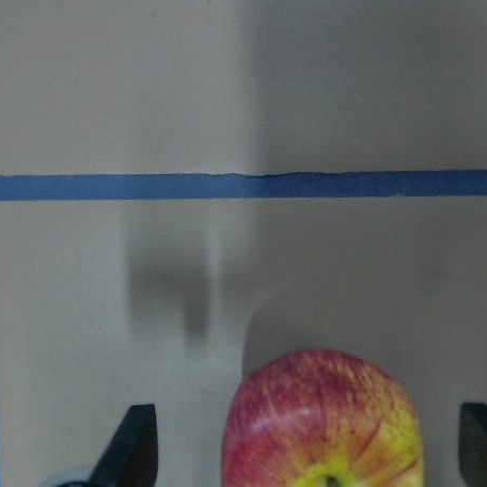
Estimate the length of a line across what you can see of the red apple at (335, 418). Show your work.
Physical span ~ 6.0 cm
Edges: (228, 418), (417, 418)
Span in pixels = 417 - 228 = 189 px
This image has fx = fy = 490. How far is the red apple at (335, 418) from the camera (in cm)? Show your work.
Distance = focal length * physical span / span in pixels = 490 * 6.0 / 189 = 15.6 cm
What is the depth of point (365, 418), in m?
0.145
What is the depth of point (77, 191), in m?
0.195
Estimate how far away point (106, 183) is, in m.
0.194
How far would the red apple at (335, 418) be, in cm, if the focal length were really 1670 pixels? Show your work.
Distance = focal length * physical span / span in pixels = 1670 * 6.0 / 189 = 53.0 cm
